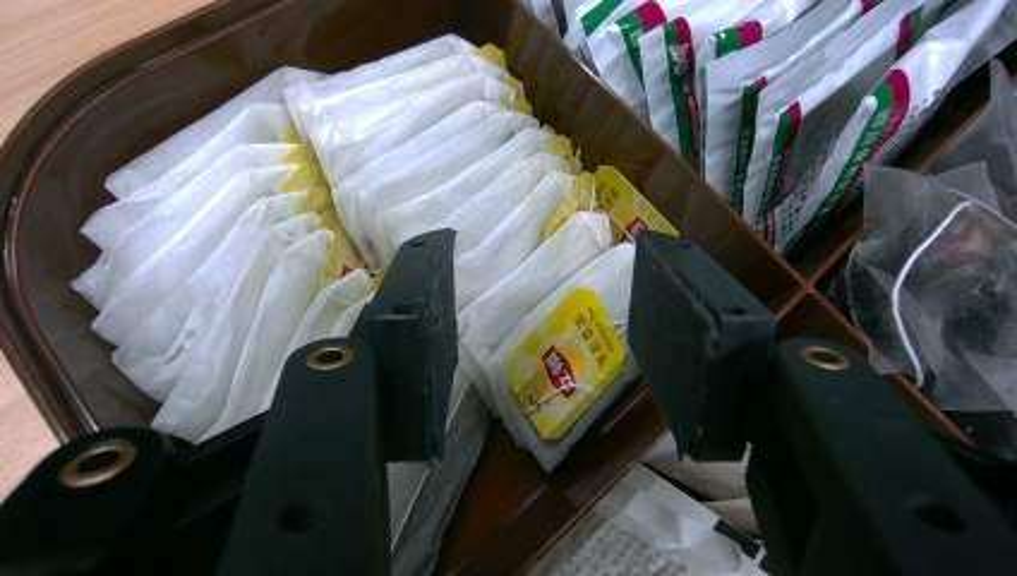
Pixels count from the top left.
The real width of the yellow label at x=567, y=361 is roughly 30 mm.
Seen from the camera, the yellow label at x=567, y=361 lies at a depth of 124 mm.
